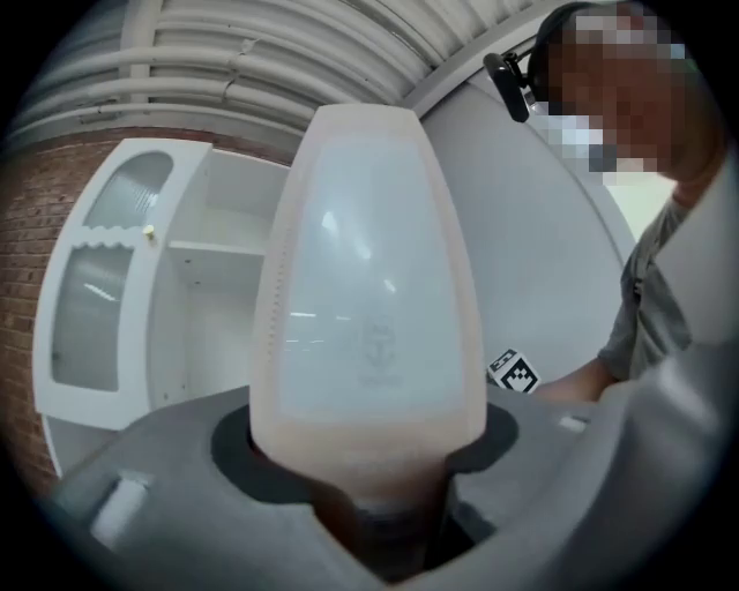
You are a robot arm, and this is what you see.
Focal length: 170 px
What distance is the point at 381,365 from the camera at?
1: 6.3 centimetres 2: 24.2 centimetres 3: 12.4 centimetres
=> 1
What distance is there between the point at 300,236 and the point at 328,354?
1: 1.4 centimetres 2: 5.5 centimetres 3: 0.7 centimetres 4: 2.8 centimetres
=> 2
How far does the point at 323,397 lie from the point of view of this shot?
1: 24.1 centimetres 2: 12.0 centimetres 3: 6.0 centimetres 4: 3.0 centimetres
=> 3
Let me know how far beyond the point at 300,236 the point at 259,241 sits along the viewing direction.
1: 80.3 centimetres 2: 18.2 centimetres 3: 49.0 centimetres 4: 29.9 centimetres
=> 3
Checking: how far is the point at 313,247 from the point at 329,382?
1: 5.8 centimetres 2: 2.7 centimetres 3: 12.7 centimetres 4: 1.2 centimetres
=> 1
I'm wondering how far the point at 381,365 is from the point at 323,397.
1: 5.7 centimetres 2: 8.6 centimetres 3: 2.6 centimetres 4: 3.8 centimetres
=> 3
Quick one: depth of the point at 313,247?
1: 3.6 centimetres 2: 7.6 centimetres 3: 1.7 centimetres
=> 2
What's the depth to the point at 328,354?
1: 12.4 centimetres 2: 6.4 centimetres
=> 2
